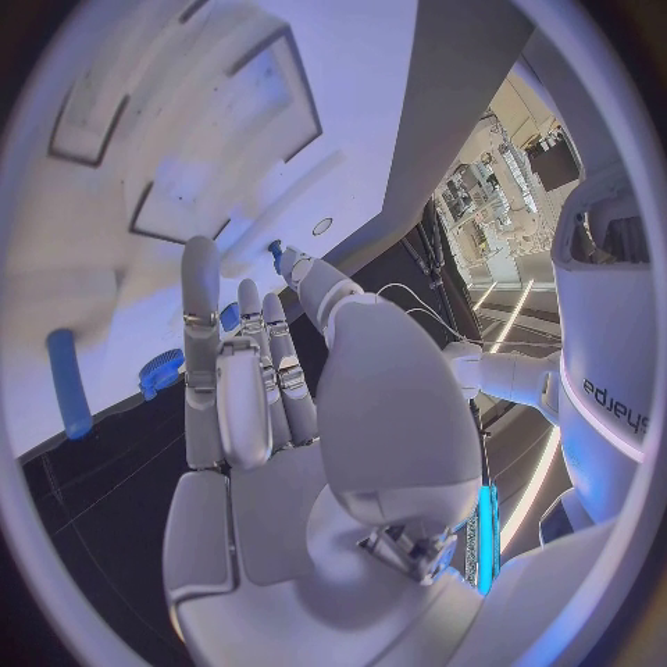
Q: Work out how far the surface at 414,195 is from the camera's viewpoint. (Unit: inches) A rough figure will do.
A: 10 inches
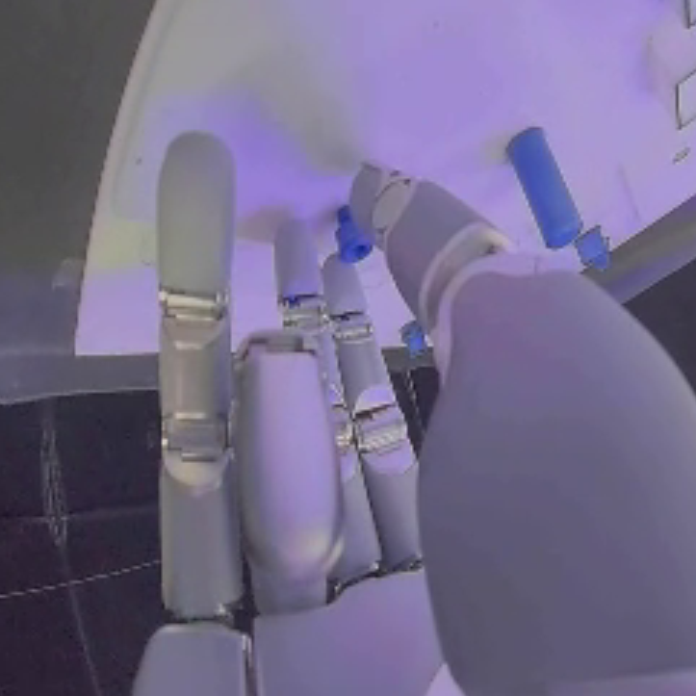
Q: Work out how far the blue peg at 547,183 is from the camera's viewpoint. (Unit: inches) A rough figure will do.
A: 5 inches
